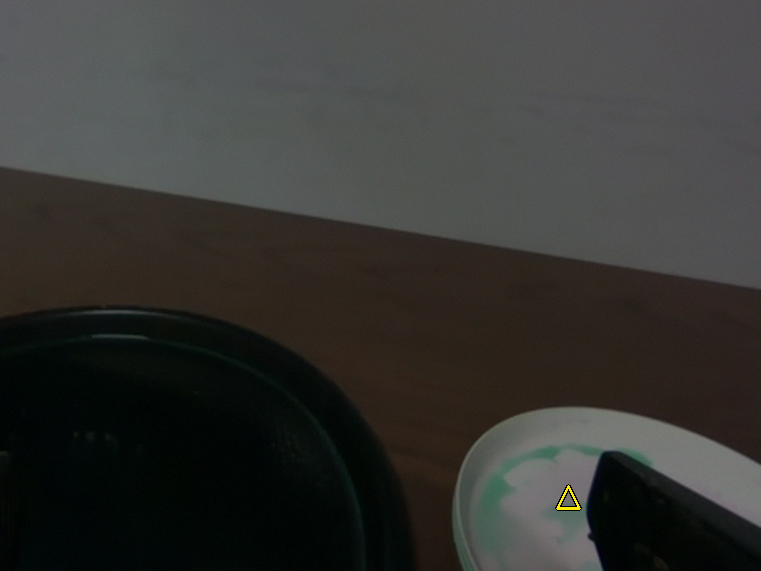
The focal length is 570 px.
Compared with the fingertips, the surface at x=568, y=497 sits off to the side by 13.8 centimeters right.
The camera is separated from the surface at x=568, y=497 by 29.2 centimeters.
